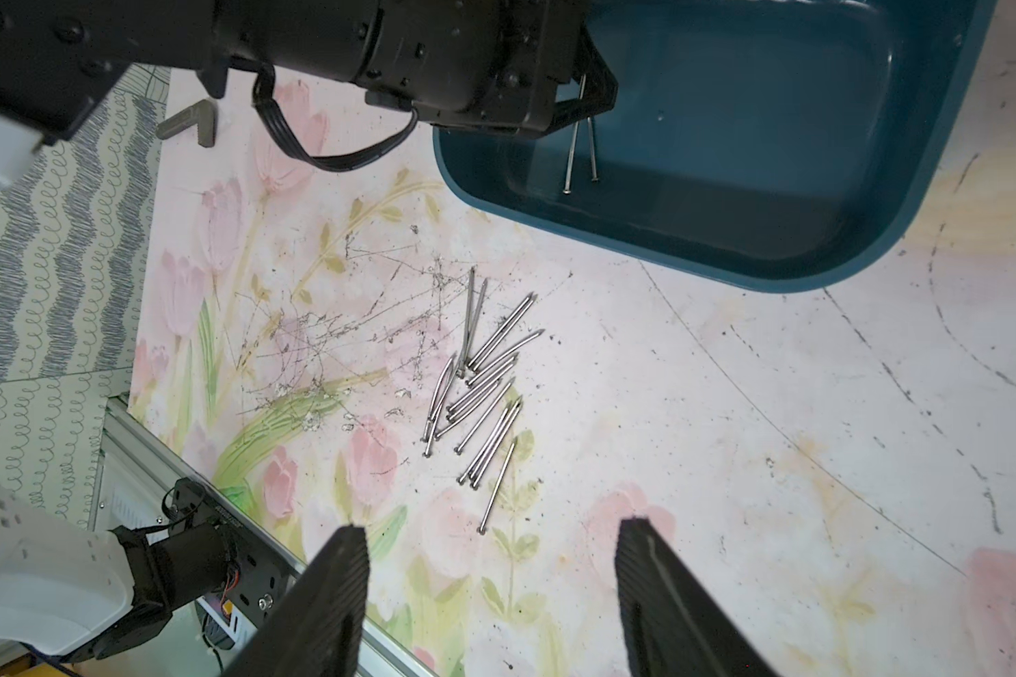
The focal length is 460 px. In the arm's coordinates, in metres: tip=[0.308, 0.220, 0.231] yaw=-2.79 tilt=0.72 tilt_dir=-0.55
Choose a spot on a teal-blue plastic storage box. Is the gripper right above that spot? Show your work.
Teal-blue plastic storage box: at (952, 98)
Spot straight below the gripper: (658, 400)
Gap right in the picture ≈ 0.120 m
Gap up in the picture ≈ 0.123 m
Picture right, in the arm's axes = (cos(yaw), sin(yaw)) = (cos(-2.79), sin(-2.79)) = (-0.939, -0.344)
Picture up, in the arm's axes = (-sin(yaw), cos(yaw)) = (0.344, -0.939)
Move = gap right × picture right + gap up × picture up = 0.120 × (-0.939, -0.344) + 0.123 × (0.344, -0.939) = (-0.070, -0.157) m
New position = tip + move = (0.308, 0.220) + (-0.070, -0.157) = (0.238, 0.063) m
Distance to move = √((-0.070)² + (-0.157)²) = 0.172 m
Lined up (within 0.02 m)? 0.172 ≥ 0.02, so no
